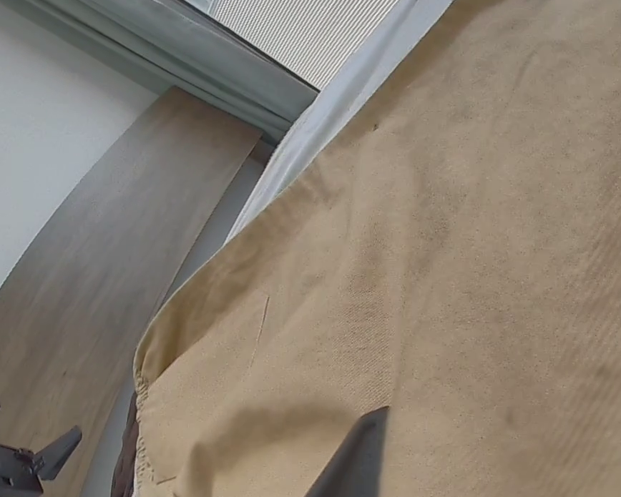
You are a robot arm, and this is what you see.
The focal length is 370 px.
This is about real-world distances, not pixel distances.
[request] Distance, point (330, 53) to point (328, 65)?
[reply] 38 millimetres
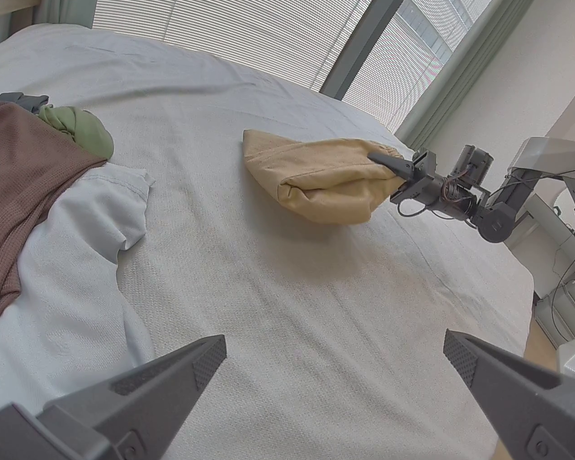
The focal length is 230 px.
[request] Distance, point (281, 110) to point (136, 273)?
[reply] 619 millimetres
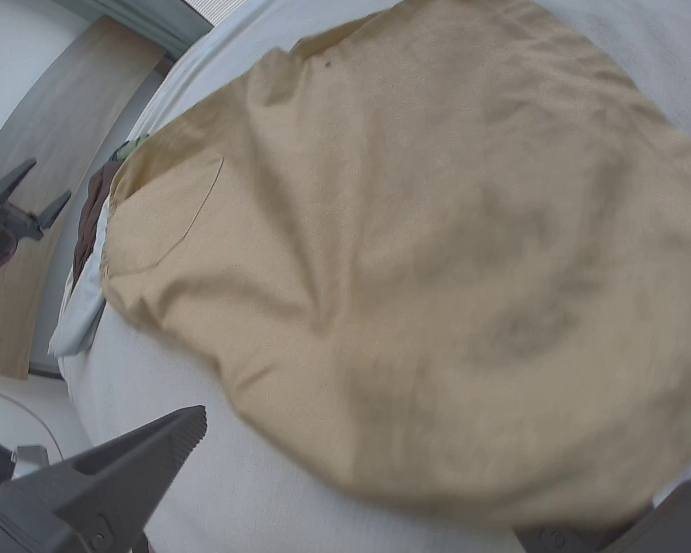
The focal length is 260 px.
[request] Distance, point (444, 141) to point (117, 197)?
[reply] 359 millimetres
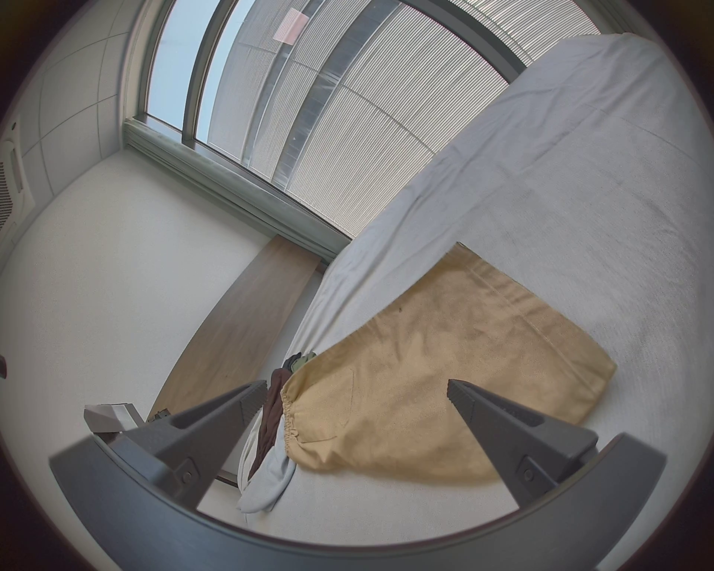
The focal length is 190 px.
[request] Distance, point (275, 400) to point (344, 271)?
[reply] 610 millimetres
